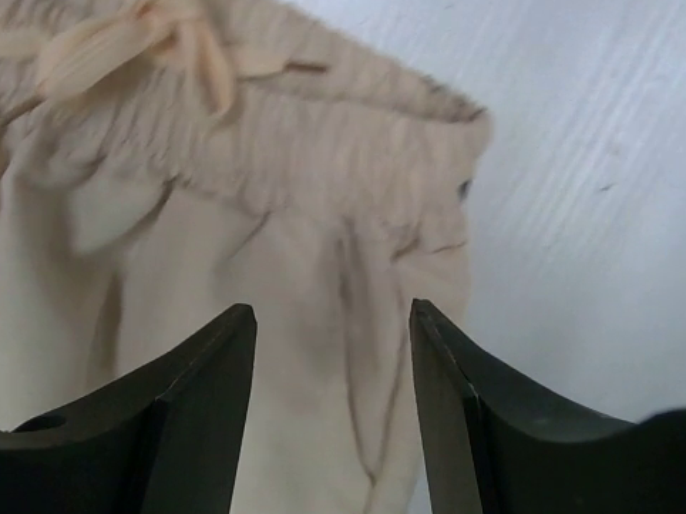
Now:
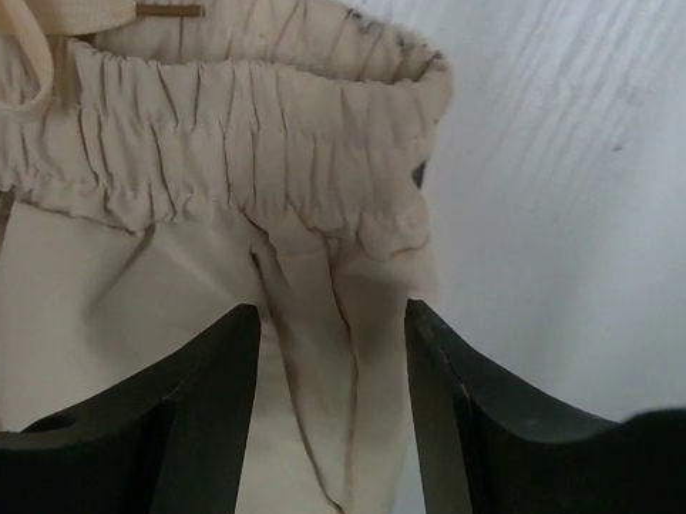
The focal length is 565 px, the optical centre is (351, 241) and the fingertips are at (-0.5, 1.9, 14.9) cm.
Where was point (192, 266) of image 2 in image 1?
[291, 248]
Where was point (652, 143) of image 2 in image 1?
[630, 186]
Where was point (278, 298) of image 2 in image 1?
[349, 278]
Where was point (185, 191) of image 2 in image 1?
[298, 189]
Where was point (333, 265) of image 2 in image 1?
[395, 255]
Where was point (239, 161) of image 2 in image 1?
[340, 170]
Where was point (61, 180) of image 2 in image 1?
[213, 173]
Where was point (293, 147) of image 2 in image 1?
[378, 163]
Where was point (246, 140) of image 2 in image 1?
[347, 155]
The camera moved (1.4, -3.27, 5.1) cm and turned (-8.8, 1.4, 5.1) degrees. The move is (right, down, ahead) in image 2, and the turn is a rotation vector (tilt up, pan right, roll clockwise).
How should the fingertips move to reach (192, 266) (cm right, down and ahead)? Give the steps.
In image 1: (291, 248)
Lens distortion: small
Corrected for the turn = (291, 248) rotated by (8.8, -1.4, -5.1) degrees = (273, 167)
Shift in y = 167 - 266 = -99 px
Pixels from centre = 167 - 241 = -74 px
Depth = (focal length · move down - pixels from centre · move ahead) / shift = (565 · (-3.27) - (-74) · 5.1) / (-99) = (-1847.55 - (-377.4)) / (-99) = -1470.15 / (-99) = 14.9 cm
Right of the camera = (x - centre x) · depth / focal length = (192 - 351) · 14.9 / 565 = -4.2 cm
Down from the camera = (y - centre y) · depth / focal length = (266 - 241) · 14.9 / 565 = 0.7 cm
From the fingertips = (right, down, depth) - fingertips = (-4.2, 0.7, 14.9) - (-0.5, 1.9, 14.9) = (-3.7, -1.2, 0.0) cm
Between the fingers? maybe
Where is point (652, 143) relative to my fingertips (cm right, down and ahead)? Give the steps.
In image 1: (630, 186)
Lens distortion: small
Corrected for the turn = (630, 186) rotated by (8.8, -1.4, -5.1) degrees = (611, 73)
Shift in y = 73 - 143 = -70 px
Pixels from centre = 73 - 241 = -168 px
Depth = (focal length · move down - pixels from centre · move ahead) / shift = (565 · (-3.27) - (-168) · 5.1) / (-70) = (-1847.55 - (-856.8)) / (-70) = -990.75 / (-70) = 14.2 cm
Right of the camera = (x - centre x) · depth / focal length = (652 - 351) · 14.2 / 565 = 7.6 cm
Down from the camera = (y - centre y) · depth / focal length = (143 - 241) · 14.2 / 565 = -2.5 cm
From the fingertips = (right, down, depth) - fingertips = (7.6, -2.5, 14.2) - (-0.5, 1.9, 14.9) = (8.1, -4.4, -0.7) cm
Between the fingers? no
